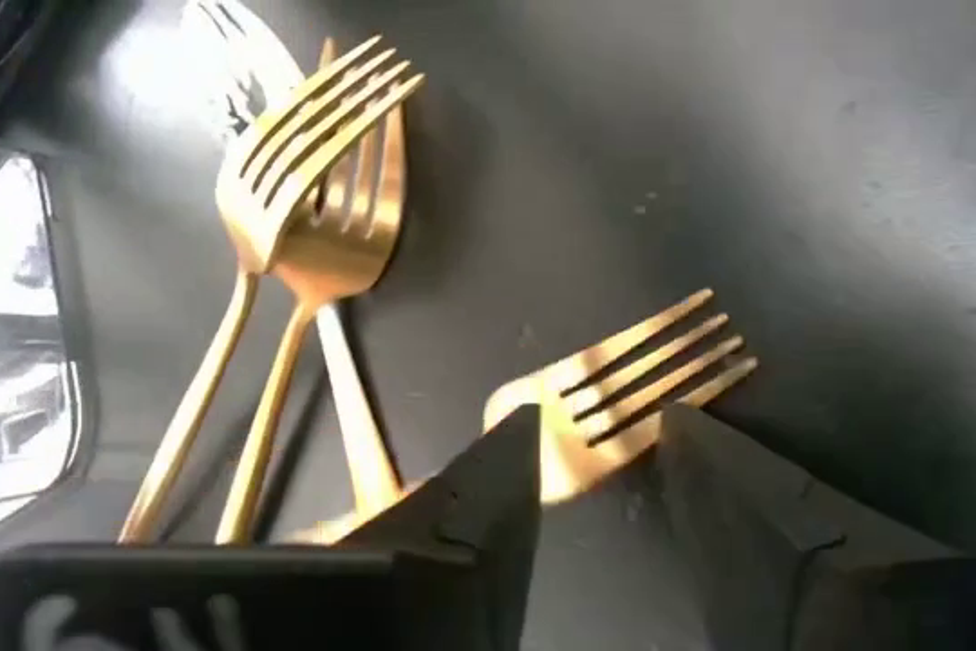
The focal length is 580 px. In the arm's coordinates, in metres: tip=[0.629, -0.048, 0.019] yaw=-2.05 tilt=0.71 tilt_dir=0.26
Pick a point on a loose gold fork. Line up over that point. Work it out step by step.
Loose gold fork: pixel (644, 371)
Going straight down, the gripper lands at: (621, 426)
Error right in the image ≈ 0.005 m
Error up in the image ≈ 0.010 m
Image right, in the arm's axes = (cos(yaw), sin(yaw)) = (cos(-2.05), sin(-2.05)) = (-0.461, -0.887)
Image up, in the arm's axes = (-sin(yaw), cos(yaw)) = (0.887, -0.461)
Move = error right × image right + error up × image up = 0.005 × (-0.461, -0.887) + 0.010 × (0.887, -0.461) = (0.007, -0.009) m
Goal = tip + move = (0.629, -0.048) + (0.007, -0.009) = (0.636, -0.057) m
Length of the move = √(0.007² + (-0.009)²) = 0.011 m
Lined up already (within 0.02 m)? 0.011 < 0.02, so yes
